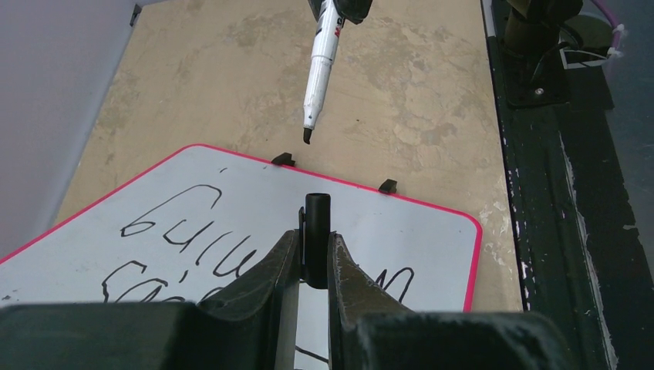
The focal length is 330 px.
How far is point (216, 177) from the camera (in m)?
0.428
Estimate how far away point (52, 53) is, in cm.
59.8
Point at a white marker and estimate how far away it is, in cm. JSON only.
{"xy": [330, 21], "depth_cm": 13.4}
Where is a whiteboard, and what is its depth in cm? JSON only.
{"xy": [164, 240], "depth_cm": 33.9}
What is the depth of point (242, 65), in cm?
59.2
